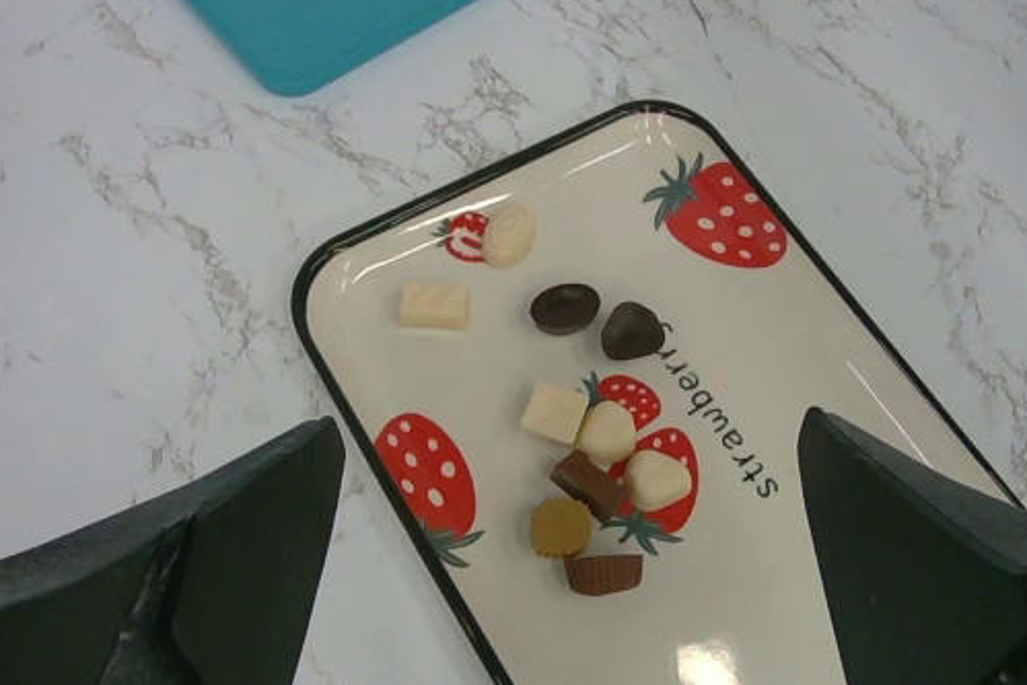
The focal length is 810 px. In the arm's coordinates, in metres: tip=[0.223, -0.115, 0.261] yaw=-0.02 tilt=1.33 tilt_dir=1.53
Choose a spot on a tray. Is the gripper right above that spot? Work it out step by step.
Tray: at (503, 663)
Spot straight below the gripper: (515, 607)
Error right in the image ≈ -0.005 m
Error up in the image ≈ -0.024 m
Image right, in the arm's axes = (cos(yaw), sin(yaw)) = (cos(-0.02), sin(-0.02)) = (1.000, -0.020)
Image up, in the arm's axes = (-sin(yaw), cos(yaw)) = (0.020, 1.000)
Move = error right × image right + error up × image up = -0.005 × (1.000, -0.020) + (-0.024) × (0.020, 1.000) = (-0.005, -0.024) m
Target = tip + move = (0.223, -0.115) + (-0.005, -0.024) = (0.218, -0.139) m
Length of the move = √((-0.005)² + (-0.024)²) = 0.025 m
Lined up (within 0.02 m)? 0.025 ≥ 0.02, so no
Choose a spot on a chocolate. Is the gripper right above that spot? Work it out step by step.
Chocolate: at (595, 476)
Spot straight below the gripper: (515, 607)
Error right in the image ≈ 0.036 m
Error up in the image ≈ 0.059 m
Image right, in the arm's axes = (cos(yaw), sin(yaw)) = (cos(-0.02), sin(-0.02)) = (1.000, -0.020)
Image up, in the arm's axes = (-sin(yaw), cos(yaw)) = (0.020, 1.000)
Move = error right × image right + error up × image up = 0.036 × (1.000, -0.020) + 0.059 × (0.020, 1.000) = (0.037, 0.058) m
Target = tip + move = (0.223, -0.115) + (0.037, 0.058) = (0.260, -0.057) m
Length of the move = √(0.037² + 0.058²) = 0.069 m
Lined up (within 0.02 m)? 0.069 ≥ 0.02, so no
